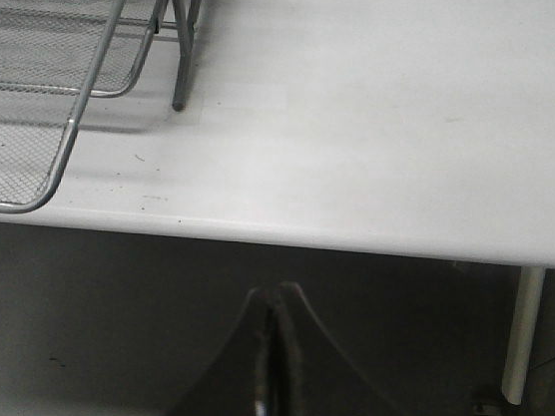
How far away does the point at (72, 23) sit from the point where this was shot?
A: 25 cm
B: 12 cm
C: 48 cm
D: 95 cm
Answer: C
Figure out whether the point at (544, 264) or the point at (74, 323) is nearer the camera.
A: the point at (544, 264)
B: the point at (74, 323)
Answer: A
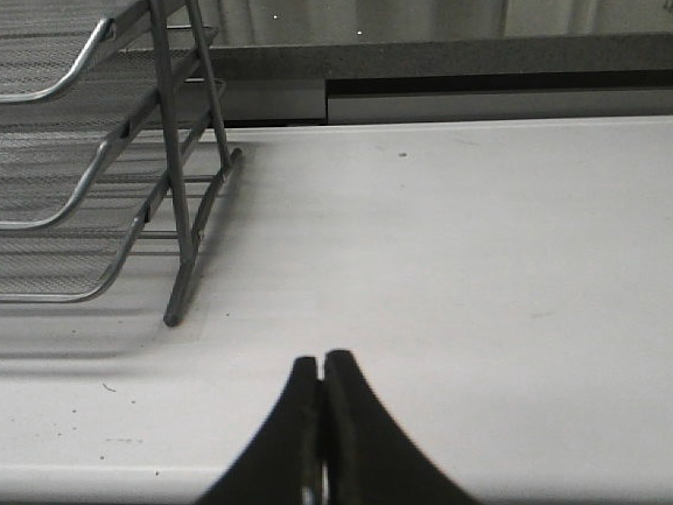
How far away does the point at (651, 158) sit from the point where this was shot?
A: 30 cm
B: 58 cm
Answer: B
Figure out whether the point at (326, 216) or the point at (652, 408) is nearer the camera.
A: the point at (326, 216)
B: the point at (652, 408)
Answer: B
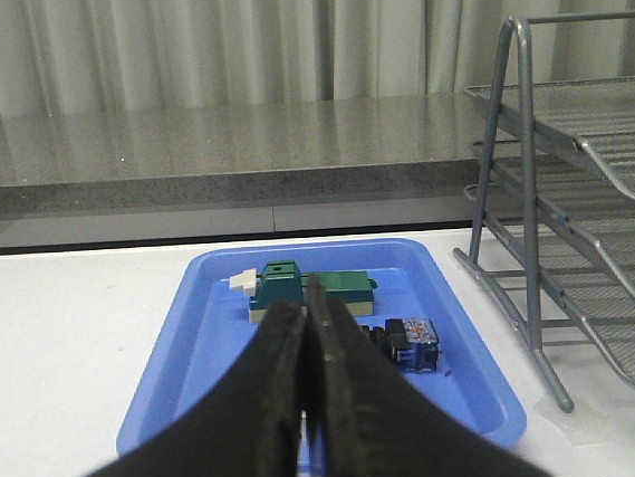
How far away does the point at (424, 332) sit from the point where this was shot?
A: 24 cm
B: 45 cm
C: 156 cm
D: 84 cm
Answer: B
Figure out whether the point at (249, 349) or the point at (346, 29) is nearer the camera.
A: the point at (346, 29)
B: the point at (249, 349)
Answer: B
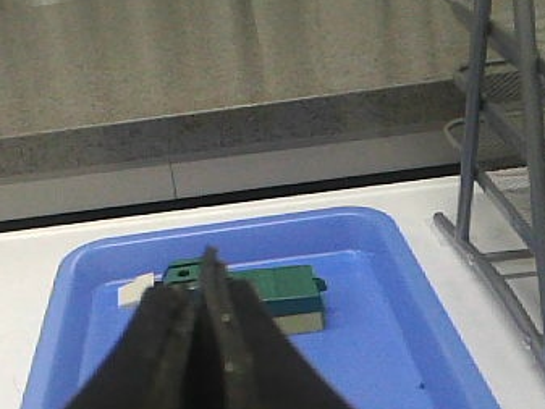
How far away does the point at (177, 112) sit from the point where this was shot?
A: 45 cm
B: 71 cm
C: 112 cm
Answer: B
Figure out whether the point at (456, 54) or the point at (214, 390) is nearer the camera.
A: the point at (214, 390)
B: the point at (456, 54)
Answer: A
